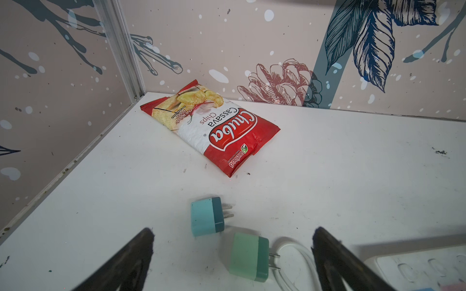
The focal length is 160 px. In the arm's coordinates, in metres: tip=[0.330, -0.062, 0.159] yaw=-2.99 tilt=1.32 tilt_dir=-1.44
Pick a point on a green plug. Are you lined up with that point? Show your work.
Green plug: pixel (248, 259)
Where the gripper would land if lowered straight down: below the image
Gap right in the image ≈ 0.029 m
Gap up in the image ≈ 0.023 m
Image right, in the arm's axes = (cos(yaw), sin(yaw)) = (cos(-2.99), sin(-2.99)) = (-0.989, -0.151)
Image up, in the arm's axes = (-sin(yaw), cos(yaw)) = (0.151, -0.989)
Move = gap right * image right + gap up * image up = 0.029 * (-0.989, -0.151) + 0.023 * (0.151, -0.989) = (-0.025, -0.027) m
New position = tip + move = (0.330, -0.062) + (-0.025, -0.027) = (0.305, -0.089) m
Distance to move = sqrt((-0.025)^2 + (-0.027)^2) = 0.037 m
Lined up (within 0.02 m)? 0.037 >= 0.02, so no
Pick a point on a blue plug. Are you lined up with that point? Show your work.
Blue plug: pixel (206, 219)
Where the gripper would land if lowered straight down: below the image
Gap right in the image ≈ -0.025 m
Gap up in the image ≈ 0.068 m
Image right, in the arm's axes = (cos(yaw), sin(yaw)) = (cos(-2.99), sin(-2.99)) = (-0.989, -0.151)
Image up, in the arm's axes = (-sin(yaw), cos(yaw)) = (0.151, -0.989)
Move = gap right * image right + gap up * image up = -0.025 * (-0.989, -0.151) + 0.068 * (0.151, -0.989) = (0.035, -0.063) m
New position = tip + move = (0.330, -0.062) + (0.035, -0.063) = (0.365, -0.125) m
Distance to move = sqrt(0.035^2 + (-0.063)^2) = 0.072 m
Lined up (within 0.02 m)? 0.072 >= 0.02, so no
